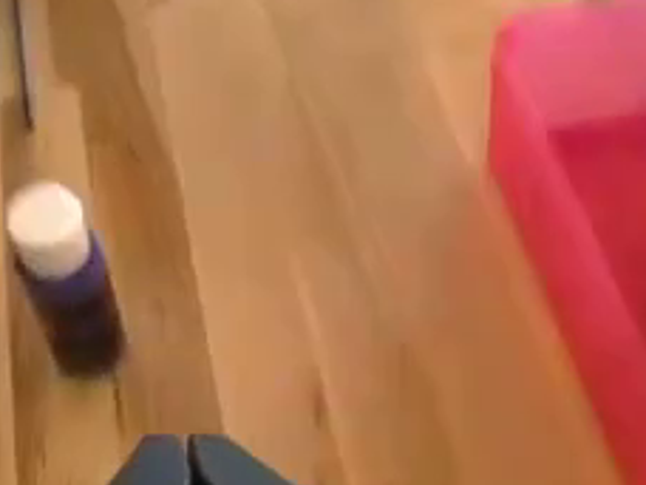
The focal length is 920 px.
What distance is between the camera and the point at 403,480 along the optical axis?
371 millimetres

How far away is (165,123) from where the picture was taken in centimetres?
47.3

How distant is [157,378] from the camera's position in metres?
0.39

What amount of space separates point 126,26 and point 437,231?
0.687 ft

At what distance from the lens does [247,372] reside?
1.292 ft

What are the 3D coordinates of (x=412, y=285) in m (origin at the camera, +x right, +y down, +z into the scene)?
(0.037, 0.019, 0.424)

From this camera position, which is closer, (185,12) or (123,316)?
(123,316)

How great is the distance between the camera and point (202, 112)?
47.7cm

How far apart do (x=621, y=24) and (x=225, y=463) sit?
15.15 inches

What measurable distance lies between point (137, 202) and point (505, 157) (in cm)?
16.8

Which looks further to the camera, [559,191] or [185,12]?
[185,12]

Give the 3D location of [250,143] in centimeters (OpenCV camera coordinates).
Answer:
(-3.8, -4.9, 46.7)

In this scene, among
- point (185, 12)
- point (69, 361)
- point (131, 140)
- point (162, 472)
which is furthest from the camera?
point (185, 12)

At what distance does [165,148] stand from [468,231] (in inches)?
5.92

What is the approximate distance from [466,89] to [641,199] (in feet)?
0.32

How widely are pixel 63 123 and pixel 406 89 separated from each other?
17.5 centimetres

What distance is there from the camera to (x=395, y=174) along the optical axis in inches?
18.05

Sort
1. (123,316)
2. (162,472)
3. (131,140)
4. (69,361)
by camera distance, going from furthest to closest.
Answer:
1. (131,140)
2. (123,316)
3. (69,361)
4. (162,472)

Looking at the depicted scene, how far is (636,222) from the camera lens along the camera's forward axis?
1.468 ft

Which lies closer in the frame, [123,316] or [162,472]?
[162,472]

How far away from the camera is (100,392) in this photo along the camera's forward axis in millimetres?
384

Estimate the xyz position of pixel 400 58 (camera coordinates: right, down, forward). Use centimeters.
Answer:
(3.7, -9.4, 50.2)

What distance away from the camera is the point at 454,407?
39.1 cm
